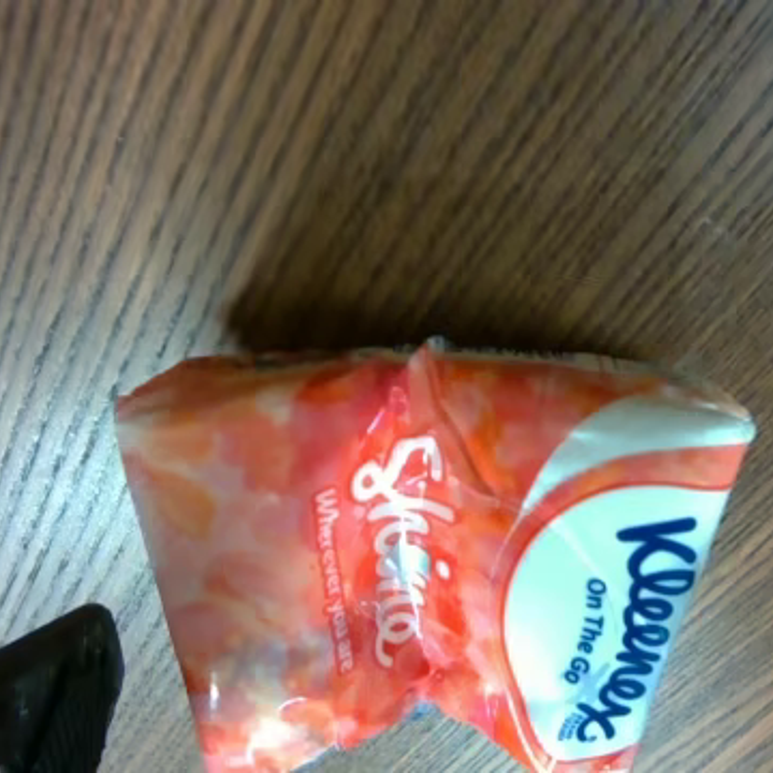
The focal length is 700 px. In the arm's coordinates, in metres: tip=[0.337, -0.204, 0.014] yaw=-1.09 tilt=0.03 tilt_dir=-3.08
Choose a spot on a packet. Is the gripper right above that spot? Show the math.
Packet: at (430, 514)
Going straight down, the gripper lands at: (453, 640)
Gap right in the picture ≈ -0.003 m
Gap up in the picture ≈ 0.023 m
Picture right, in the arm's axes = (cos(yaw), sin(yaw)) = (cos(-1.09), sin(-1.09)) = (0.462, -0.887)
Picture up, in the arm's axes = (-sin(yaw), cos(yaw)) = (0.887, 0.462)
Move = gap right * picture right + gap up * picture up = -0.003 * (0.462, -0.887) + 0.023 * (0.887, 0.462) = (0.019, 0.013) m
Target = tip + move = (0.337, -0.204) + (0.019, 0.013) = (0.356, -0.191) m
Length of the move = sqrt(0.019^2 + 0.013^2) = 0.023 m
Lined up (within 0.02 m)? 0.023 >= 0.02, so no
